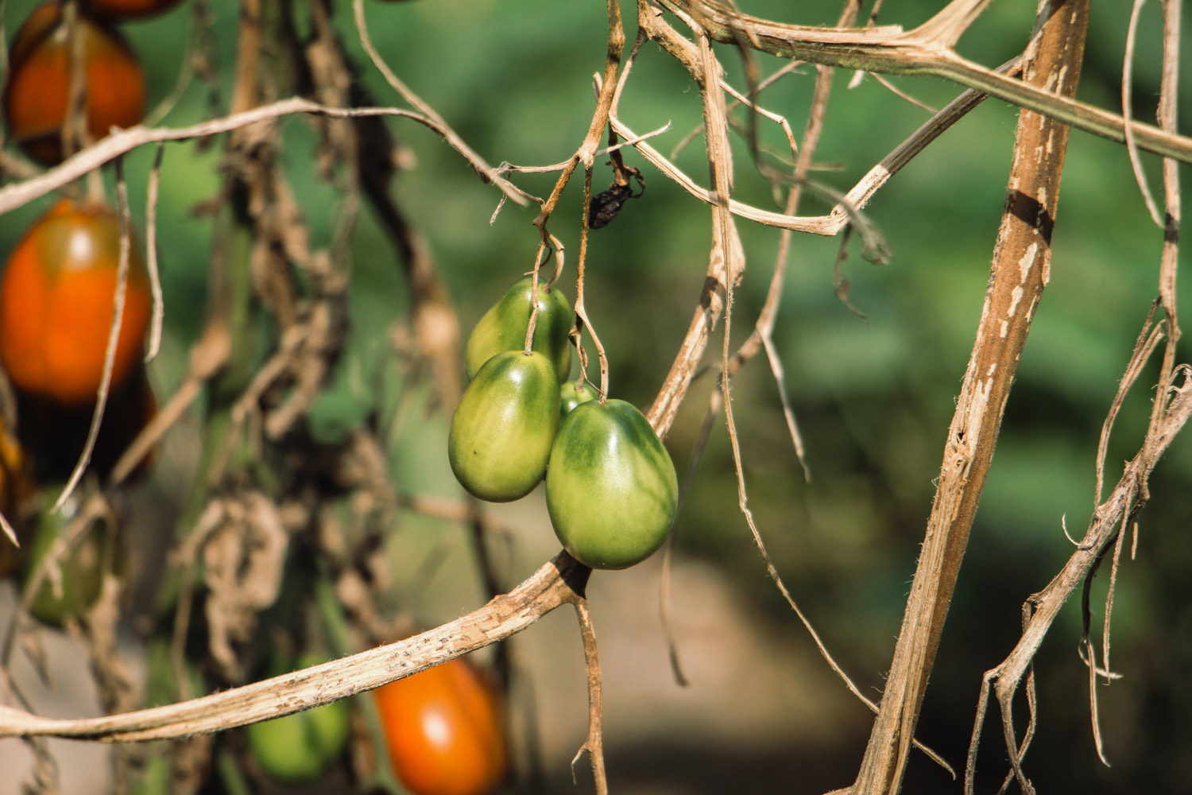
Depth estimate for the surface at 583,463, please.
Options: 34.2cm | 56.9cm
34.2cm
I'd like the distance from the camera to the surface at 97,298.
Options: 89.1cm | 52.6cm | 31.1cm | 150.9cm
52.6cm
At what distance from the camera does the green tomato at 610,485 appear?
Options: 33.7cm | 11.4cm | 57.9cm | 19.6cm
33.7cm
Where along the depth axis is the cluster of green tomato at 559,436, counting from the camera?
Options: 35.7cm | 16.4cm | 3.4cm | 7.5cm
35.7cm
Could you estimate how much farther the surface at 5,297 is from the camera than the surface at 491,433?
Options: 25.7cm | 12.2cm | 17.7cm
17.7cm
